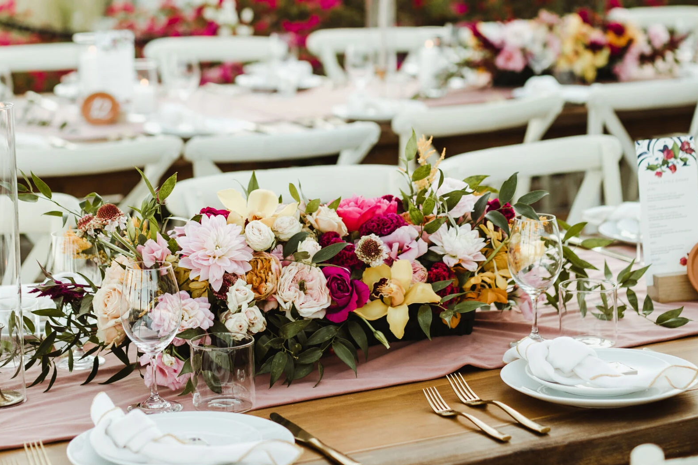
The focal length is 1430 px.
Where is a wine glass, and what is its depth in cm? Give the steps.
Pixel: (151, 320)
Edges: (142, 262), (156, 413)
Size in the image = √((156 - 142)² + (413 - 262)²) = 152 px
True size ≈ 19.8 cm
Distance = focal length · true size / size in the image = 1430 · 19.8 / 152 = 186.3 cm
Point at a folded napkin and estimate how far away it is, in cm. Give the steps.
Pixel: (172, 448)
Edges: (92, 429), (294, 461)
Size in the image = √((294 - 92)² + (461 - 429)²) = 205 px
True size ≈ 24.9 cm
Distance = focal length · true size / size in the image = 1430 · 24.9 / 205 = 173.7 cm
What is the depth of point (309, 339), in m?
2.06
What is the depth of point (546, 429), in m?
1.86
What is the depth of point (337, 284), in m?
2.05
